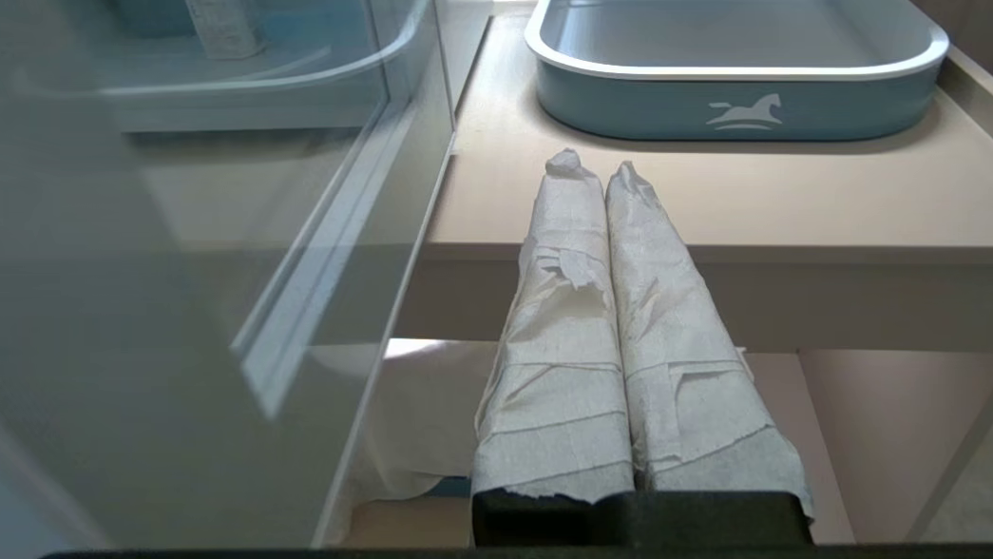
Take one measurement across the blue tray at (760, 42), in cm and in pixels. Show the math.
Actual span ≈ 34.2 cm
Edge pixels: (526, 42), (948, 42)
Apparent span = 948 - 526 = 422 px
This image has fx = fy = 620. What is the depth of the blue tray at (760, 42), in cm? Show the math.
Depth = focal length × actual span / apparent span = 620 × 34.2 / 422 = 50.2 cm
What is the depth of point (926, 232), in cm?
39.5
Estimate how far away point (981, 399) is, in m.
0.50
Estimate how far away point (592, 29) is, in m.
0.70
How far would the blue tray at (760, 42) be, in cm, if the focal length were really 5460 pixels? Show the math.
Depth = focal length × actual span / apparent span = 5460 × 34.2 / 422 = 442.5 cm
